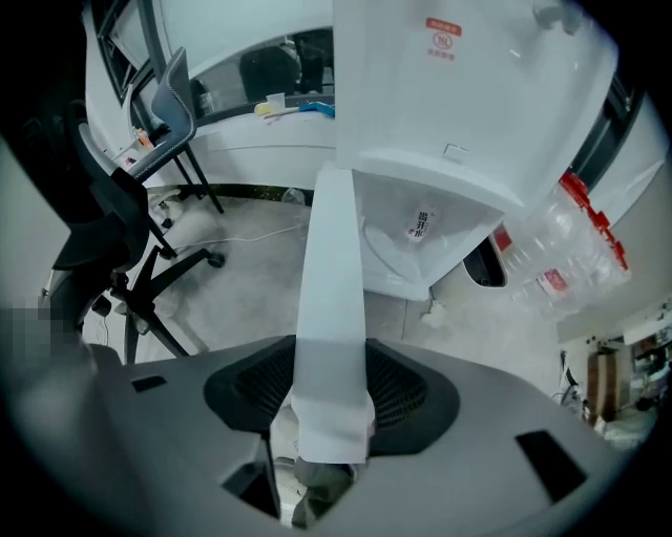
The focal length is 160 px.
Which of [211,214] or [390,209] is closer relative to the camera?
[390,209]

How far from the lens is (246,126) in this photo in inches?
17.48

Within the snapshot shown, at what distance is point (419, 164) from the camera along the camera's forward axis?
0.151 m

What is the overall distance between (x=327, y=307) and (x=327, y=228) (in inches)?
2.54

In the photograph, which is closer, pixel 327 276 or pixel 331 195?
pixel 327 276

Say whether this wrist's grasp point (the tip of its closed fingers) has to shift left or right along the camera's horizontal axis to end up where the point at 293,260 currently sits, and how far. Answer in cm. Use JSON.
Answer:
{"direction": "left", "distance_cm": 13.5}

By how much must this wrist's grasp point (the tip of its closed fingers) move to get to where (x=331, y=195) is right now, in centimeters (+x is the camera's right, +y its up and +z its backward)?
(0.6, 11.7, -3.9)

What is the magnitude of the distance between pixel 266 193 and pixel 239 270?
0.410 m

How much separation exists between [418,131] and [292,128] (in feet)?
1.598

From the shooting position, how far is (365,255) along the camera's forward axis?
472 mm

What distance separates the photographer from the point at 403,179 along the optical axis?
0.164m

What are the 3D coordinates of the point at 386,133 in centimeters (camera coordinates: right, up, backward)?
(6.2, 14.7, -14.7)

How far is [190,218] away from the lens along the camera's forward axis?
0.733 metres

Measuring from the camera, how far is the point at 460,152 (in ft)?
0.445

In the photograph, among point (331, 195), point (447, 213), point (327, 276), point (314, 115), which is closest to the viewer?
point (327, 276)

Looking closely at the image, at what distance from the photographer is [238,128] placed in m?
0.454

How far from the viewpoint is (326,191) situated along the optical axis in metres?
0.148

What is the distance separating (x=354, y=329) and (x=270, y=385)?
0.193ft

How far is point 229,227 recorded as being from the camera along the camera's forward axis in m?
0.673

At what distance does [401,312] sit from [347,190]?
44.3 cm

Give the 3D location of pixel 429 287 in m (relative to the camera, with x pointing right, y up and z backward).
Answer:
(0.329, -0.087, -0.482)

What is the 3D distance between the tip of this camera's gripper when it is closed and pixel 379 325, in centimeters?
39.9

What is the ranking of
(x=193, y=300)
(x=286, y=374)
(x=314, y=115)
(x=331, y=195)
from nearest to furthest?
(x=286, y=374), (x=331, y=195), (x=314, y=115), (x=193, y=300)

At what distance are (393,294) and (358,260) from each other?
15.21 inches

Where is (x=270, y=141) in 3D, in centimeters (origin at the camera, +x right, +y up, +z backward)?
(-23.2, 45.5, -48.7)

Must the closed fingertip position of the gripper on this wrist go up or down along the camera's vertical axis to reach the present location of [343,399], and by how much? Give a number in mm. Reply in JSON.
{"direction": "down", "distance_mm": 31}

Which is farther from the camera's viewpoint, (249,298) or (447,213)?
(249,298)
